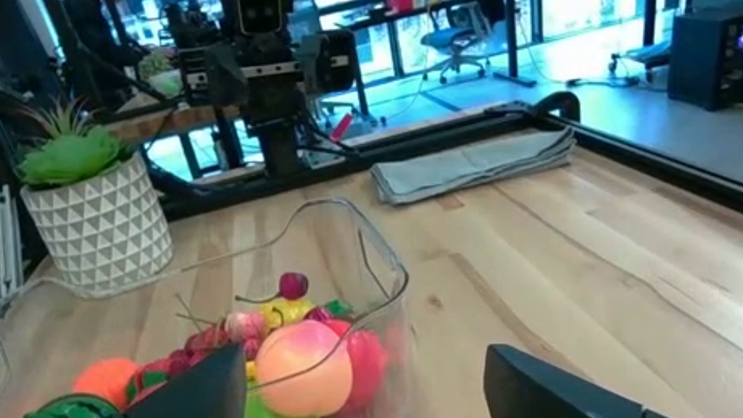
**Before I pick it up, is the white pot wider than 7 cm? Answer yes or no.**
yes

